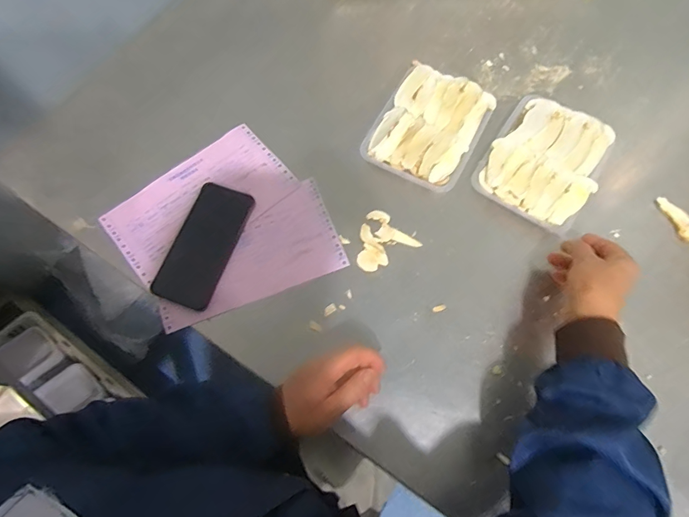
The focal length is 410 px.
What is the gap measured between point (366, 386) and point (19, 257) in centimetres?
109.8

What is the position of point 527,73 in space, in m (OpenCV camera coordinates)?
(0.274, -0.276, 0.619)

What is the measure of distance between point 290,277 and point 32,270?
1026 millimetres

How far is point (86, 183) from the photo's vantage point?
57.9 centimetres

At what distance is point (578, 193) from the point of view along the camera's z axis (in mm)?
517

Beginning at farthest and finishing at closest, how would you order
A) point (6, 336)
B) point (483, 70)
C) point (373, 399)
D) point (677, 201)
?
point (6, 336)
point (483, 70)
point (677, 201)
point (373, 399)

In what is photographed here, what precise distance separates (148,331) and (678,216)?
1.131 metres

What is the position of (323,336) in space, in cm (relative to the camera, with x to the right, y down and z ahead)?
(-2.5, 9.3, 49.0)

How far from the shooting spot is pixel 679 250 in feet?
1.704

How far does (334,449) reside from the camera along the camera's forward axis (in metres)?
0.481

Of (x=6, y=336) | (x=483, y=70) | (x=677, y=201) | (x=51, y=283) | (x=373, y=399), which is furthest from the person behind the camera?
(x=51, y=283)

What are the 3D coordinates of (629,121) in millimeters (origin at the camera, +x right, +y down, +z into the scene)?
(406, -195, 590)

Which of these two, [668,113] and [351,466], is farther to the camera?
[668,113]

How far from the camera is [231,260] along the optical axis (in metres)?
0.520

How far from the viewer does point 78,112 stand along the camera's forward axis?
0.595 metres

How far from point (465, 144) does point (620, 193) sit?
0.220m

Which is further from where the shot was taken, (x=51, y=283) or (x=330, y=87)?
(x=51, y=283)

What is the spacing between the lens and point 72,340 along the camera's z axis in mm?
1048

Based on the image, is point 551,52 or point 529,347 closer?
point 529,347

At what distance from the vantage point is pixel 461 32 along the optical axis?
2.130 ft

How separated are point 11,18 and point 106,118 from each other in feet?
1.662

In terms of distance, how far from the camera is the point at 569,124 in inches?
21.71

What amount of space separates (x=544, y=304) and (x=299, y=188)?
0.343m
